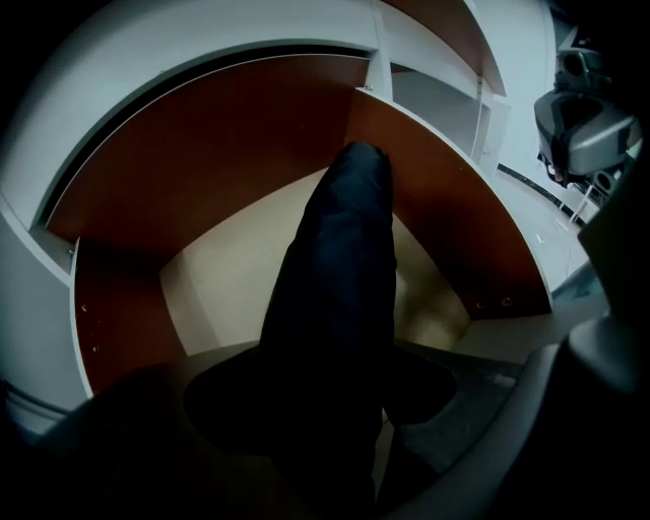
(1) how far away is the spot at pixel (x=432, y=178) from the camera in this shot
(in cm) Tell me briefly.
Solution: 11.0 centimeters from the camera.
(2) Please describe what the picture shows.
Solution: The picture is a dark, wide-angle view of a dark gripper extending over an open, empty compartment with reddish-brown sides and a pale base, set in white furniture, with grey and black equipment in the background at the upper right.
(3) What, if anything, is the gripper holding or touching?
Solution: No held object is clearly visible.
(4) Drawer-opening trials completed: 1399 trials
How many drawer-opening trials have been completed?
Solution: 1399 trials
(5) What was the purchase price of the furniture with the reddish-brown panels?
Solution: The purchase price of that furniture cannot be determined from the photo.
